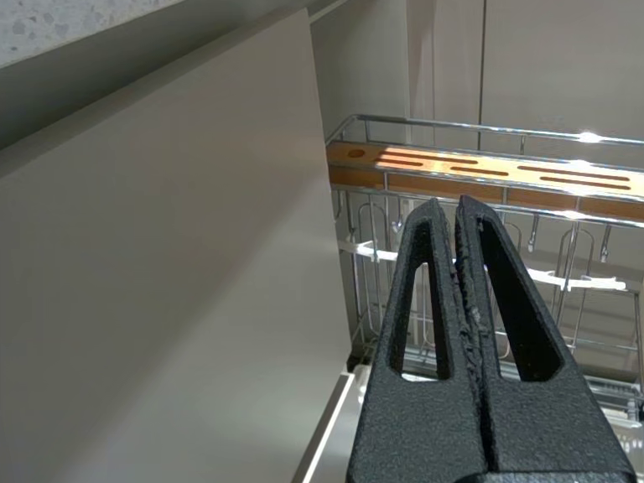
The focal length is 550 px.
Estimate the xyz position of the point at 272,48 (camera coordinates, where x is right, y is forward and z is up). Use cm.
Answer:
(-2.9, 33.7, 11.7)

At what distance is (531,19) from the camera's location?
24.82 inches

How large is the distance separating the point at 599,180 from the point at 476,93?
25.1 centimetres

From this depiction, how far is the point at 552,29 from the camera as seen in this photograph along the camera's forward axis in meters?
0.63

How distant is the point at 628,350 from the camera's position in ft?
2.78

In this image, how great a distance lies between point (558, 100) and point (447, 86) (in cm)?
14.8

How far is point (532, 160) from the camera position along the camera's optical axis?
565mm

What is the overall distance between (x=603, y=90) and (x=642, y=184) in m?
0.20

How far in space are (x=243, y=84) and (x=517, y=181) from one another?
1.079ft

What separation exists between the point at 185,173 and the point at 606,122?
59.0 centimetres

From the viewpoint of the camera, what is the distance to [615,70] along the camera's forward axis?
2.040ft

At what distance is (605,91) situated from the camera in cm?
64.0

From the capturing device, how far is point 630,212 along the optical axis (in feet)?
1.64

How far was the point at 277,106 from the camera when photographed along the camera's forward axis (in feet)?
1.16

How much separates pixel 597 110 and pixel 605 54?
0.07 metres

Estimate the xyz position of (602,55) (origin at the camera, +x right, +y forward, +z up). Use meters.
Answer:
(0.339, 0.618, 0.226)

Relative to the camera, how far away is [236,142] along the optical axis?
12.51 inches

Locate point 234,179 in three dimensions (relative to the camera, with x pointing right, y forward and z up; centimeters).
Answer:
(-4.9, 32.2, 3.5)
